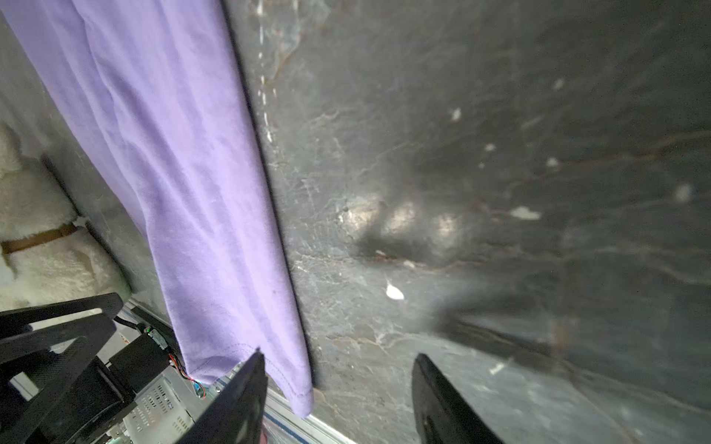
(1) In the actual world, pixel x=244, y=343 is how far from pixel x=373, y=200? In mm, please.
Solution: Roughly 179mm.
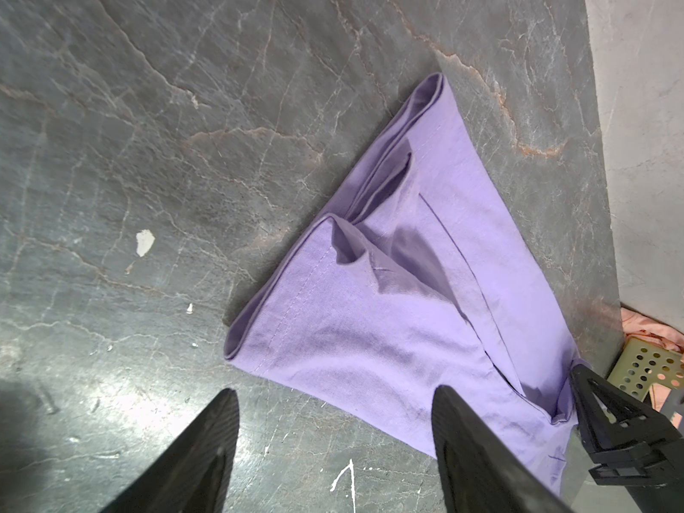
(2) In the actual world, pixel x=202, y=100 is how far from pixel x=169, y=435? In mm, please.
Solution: Roughly 148mm.
